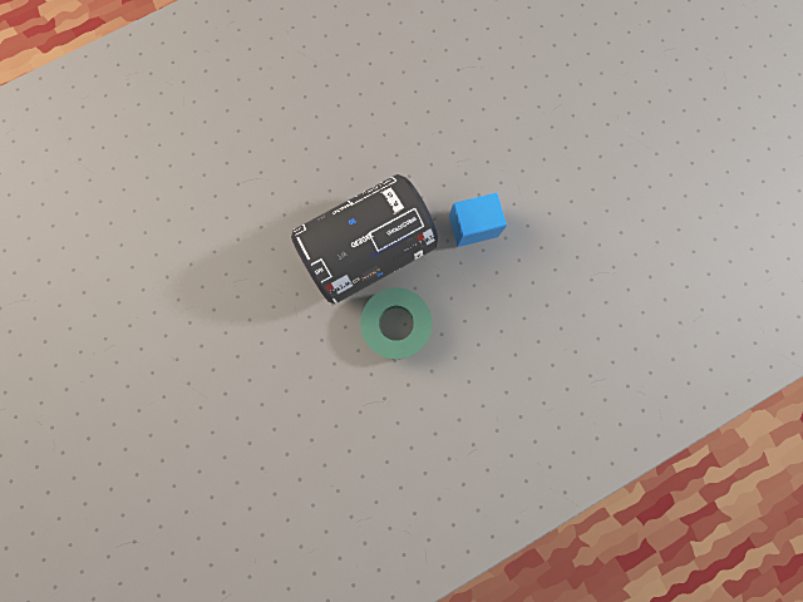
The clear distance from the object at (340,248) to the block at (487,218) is 2.2 centimeters.
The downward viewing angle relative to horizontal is 82°.
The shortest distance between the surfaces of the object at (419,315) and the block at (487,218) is 6.3 centimeters.
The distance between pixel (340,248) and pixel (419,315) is 9.7 centimeters.
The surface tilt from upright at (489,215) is 90°.
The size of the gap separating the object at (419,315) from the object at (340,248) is 1.0 centimeters.
